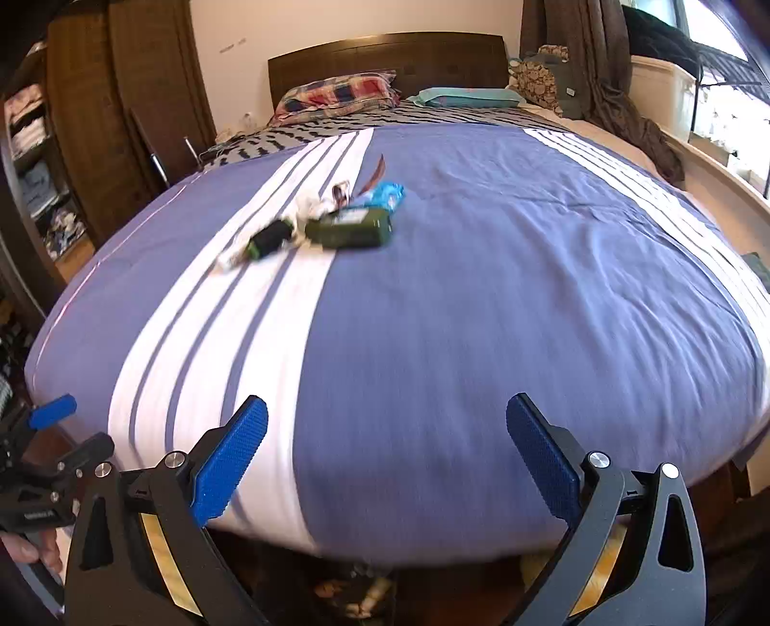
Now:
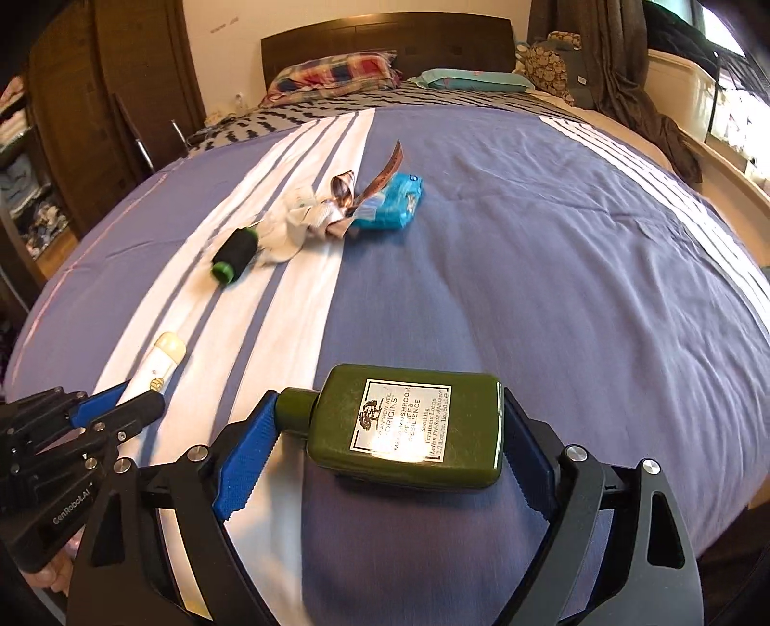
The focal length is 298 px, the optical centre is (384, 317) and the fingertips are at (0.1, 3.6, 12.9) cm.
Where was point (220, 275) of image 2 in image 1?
[247, 255]
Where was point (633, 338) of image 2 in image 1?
[556, 283]
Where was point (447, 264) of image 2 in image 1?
[414, 244]
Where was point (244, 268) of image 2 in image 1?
[267, 249]
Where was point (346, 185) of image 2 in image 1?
[343, 192]
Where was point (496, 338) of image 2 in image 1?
[448, 299]
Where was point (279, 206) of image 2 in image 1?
[292, 209]
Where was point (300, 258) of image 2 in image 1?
[306, 245]
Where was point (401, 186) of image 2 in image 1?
[384, 190]
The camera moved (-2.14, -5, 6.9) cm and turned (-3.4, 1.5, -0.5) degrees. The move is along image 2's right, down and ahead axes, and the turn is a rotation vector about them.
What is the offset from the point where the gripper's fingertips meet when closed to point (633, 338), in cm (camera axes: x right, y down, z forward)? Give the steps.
Match in image 1: (556, 283)
Lens distortion: too large to triangulate
Estimated depth ≈ 12.9 cm
Right of the camera ≈ 14.6 cm
Down from the camera ≈ 1.3 cm
Offset = (right, down, depth) − fingertips = (14.6, 1.3, 12.9) − (0.1, 3.6, 12.9) = (14.5, -2.3, 0.0) cm
Would closing now pinch that exact spot? no
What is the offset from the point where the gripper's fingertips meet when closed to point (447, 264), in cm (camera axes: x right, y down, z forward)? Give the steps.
Match in image 1: (414, 244)
Lens distortion: small
Corrected for the turn = (414, 244) rotated by (3.4, -1.5, 0.5) degrees = (407, 225)
Shift in x = 407 − 447 = -40 px
Pixels from centre = 407 − 384 = 23 px
Depth = (focal length × move right − pixels from centre × move ahead) ÷ shift = (298 × (-2.14) − 23 × 6.9) ÷ (-40) = (-637.72 − 158.7) ÷ (-40) = -796.42 ÷ (-40) = 19.9 cm
Right of the camera = (x − centre x) × depth ÷ focal length = (447 − 384) × 19.9 ÷ 298 = 4.2 cm
Down from the camera = (y − centre y) × depth ÷ focal length = (264 − 317) × 19.9 ÷ 298 = -3.5 cm
Offset = (right, down, depth) − fingertips = (4.2, -3.5, 19.9) − (0.1, 3.6, 12.9) = (4.1, -7.1, 7.0) cm
Would closing now pinch that exact spot? no
